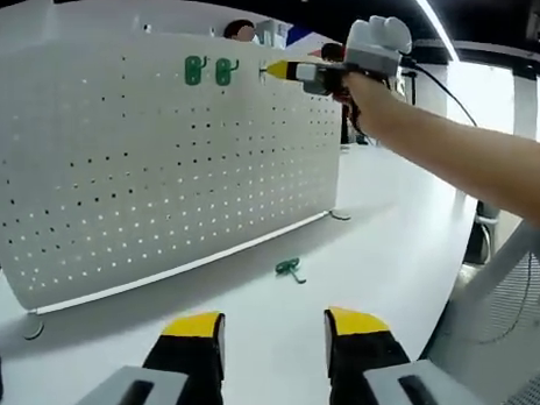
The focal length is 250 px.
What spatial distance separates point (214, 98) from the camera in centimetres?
34.1

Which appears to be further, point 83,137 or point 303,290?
point 303,290

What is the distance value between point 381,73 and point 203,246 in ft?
1.209

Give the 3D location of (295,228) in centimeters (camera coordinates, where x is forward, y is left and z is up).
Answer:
(54.8, -5.6, -5.9)

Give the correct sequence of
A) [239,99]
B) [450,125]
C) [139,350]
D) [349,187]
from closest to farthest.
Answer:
[450,125], [139,350], [239,99], [349,187]

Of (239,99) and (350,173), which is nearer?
(239,99)

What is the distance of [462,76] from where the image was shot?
11.263ft

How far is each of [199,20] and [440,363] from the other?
3.447 m

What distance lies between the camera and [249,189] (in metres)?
0.437

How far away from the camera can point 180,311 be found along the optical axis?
0.301m

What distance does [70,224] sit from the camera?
0.249 m

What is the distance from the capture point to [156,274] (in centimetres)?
35.7

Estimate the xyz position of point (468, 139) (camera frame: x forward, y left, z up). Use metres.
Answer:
(0.192, -0.211, 0.066)

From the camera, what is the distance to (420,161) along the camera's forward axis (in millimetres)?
230

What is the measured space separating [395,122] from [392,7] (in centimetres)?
402.4

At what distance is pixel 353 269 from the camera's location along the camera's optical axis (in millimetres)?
396

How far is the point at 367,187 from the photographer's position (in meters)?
0.835

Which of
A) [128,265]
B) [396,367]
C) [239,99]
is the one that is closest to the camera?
[396,367]

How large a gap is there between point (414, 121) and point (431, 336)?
27.6 cm

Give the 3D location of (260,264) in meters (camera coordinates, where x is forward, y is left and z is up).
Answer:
(0.416, 0.017, -0.107)

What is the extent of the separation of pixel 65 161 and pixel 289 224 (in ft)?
1.437

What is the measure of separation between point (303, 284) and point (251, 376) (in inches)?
6.91

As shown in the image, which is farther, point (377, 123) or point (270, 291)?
point (270, 291)
